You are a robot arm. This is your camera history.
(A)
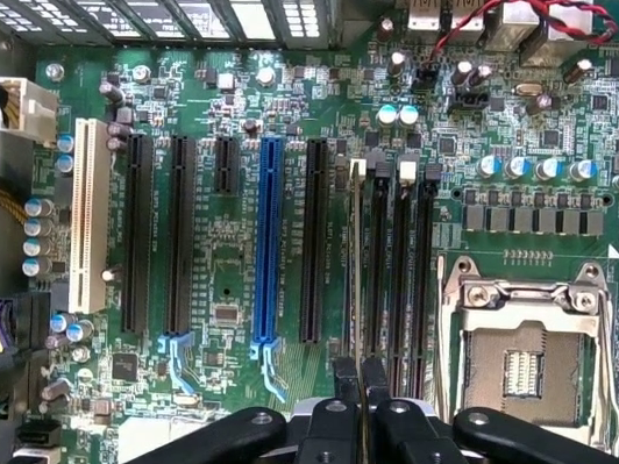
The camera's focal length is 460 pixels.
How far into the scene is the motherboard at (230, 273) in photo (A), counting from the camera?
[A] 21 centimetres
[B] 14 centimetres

A

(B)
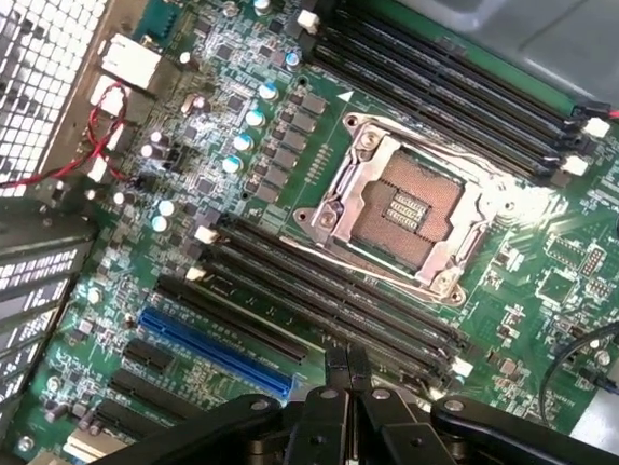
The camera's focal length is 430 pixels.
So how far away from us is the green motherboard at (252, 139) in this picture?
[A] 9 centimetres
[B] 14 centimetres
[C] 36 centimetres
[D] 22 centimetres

D

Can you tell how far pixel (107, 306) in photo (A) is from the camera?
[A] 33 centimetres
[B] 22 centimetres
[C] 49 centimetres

B

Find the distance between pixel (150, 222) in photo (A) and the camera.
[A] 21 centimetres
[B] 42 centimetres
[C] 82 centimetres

A

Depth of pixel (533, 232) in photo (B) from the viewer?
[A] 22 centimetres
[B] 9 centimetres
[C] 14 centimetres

A

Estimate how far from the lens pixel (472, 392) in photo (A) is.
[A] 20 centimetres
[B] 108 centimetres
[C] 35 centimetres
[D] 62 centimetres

A

